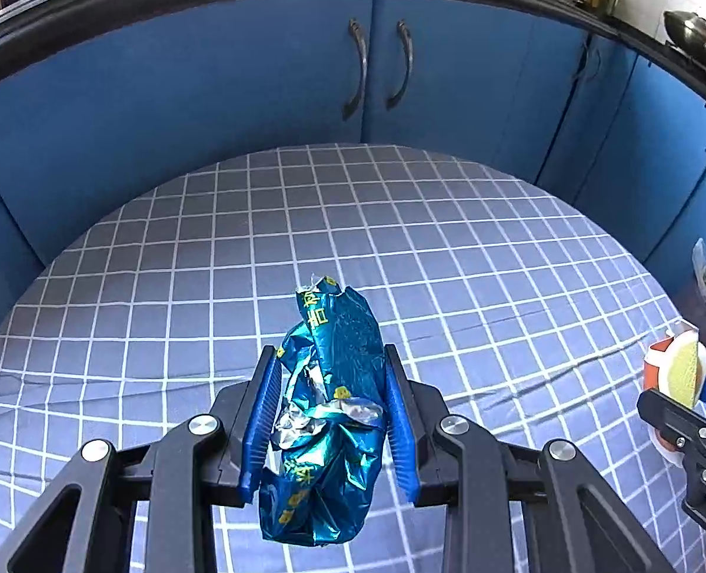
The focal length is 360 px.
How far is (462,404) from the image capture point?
0.178 metres

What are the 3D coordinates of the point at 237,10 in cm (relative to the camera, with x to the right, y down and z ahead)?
(-8.3, -20.8, 20.5)

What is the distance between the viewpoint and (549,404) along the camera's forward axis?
18.0 cm

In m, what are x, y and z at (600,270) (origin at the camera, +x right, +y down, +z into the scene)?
(0.205, -0.011, 0.249)

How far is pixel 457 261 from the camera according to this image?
23.8 cm

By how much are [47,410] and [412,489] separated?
0.658 feet

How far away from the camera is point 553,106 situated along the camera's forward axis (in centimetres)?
69.4

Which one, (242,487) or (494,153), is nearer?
(242,487)

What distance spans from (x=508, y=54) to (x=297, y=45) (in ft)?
1.266

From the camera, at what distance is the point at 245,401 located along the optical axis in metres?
0.087

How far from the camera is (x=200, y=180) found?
26.5cm

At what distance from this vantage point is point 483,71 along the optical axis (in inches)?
17.51

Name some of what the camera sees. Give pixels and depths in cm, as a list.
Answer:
- crumpled blue foil wrapper (330, 418): 8.5 cm

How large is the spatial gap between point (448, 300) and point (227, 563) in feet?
0.617

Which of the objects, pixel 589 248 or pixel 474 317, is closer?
pixel 474 317

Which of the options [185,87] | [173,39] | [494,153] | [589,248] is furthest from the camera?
[494,153]

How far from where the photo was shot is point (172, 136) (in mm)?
248

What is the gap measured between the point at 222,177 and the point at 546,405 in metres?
0.280
